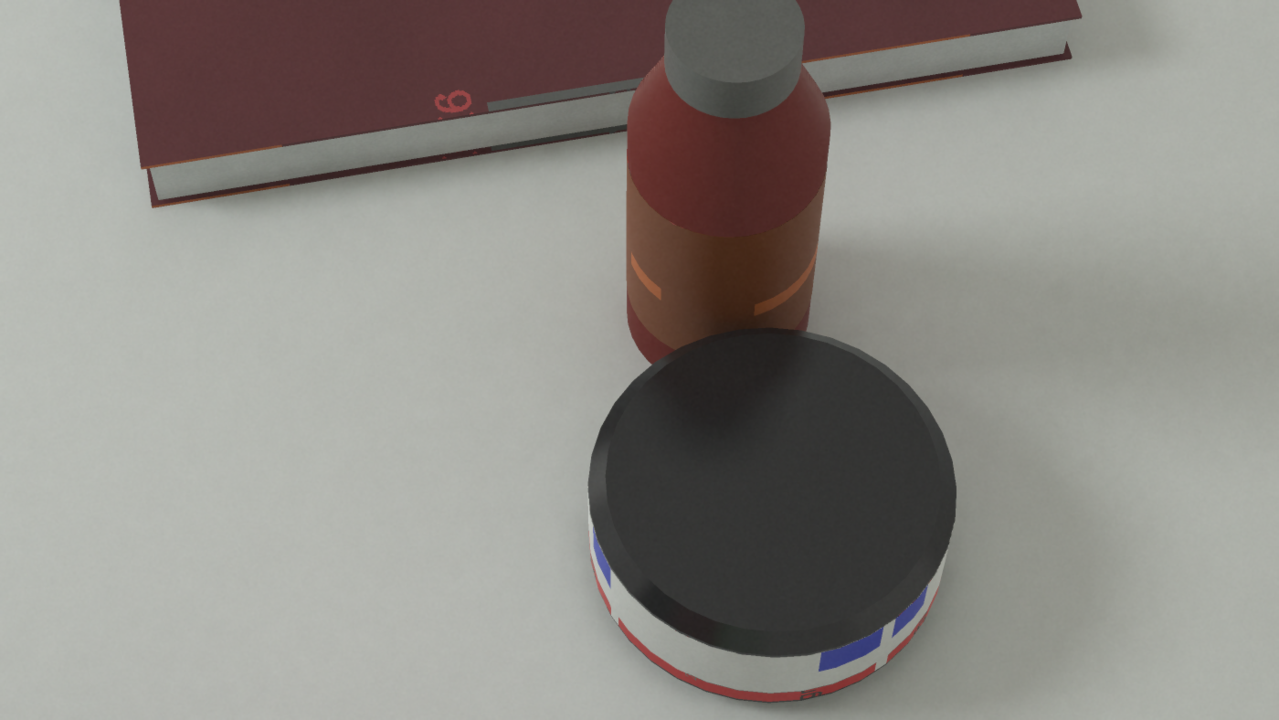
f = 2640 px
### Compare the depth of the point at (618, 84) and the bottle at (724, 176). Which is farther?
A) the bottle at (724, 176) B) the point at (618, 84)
B) the point at (618, 84)

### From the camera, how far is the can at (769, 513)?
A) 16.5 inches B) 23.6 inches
B) 23.6 inches

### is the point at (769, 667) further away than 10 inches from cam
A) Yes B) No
A) Yes

